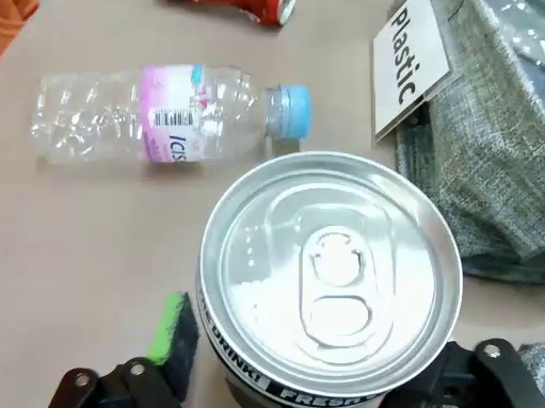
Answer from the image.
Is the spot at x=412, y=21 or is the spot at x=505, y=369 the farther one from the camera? spot at x=412, y=21
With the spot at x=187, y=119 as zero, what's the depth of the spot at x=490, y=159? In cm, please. -3.4
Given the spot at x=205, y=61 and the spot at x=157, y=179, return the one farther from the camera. spot at x=205, y=61
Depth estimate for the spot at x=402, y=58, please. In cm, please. 24.8
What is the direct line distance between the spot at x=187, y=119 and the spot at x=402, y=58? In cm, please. 15.8
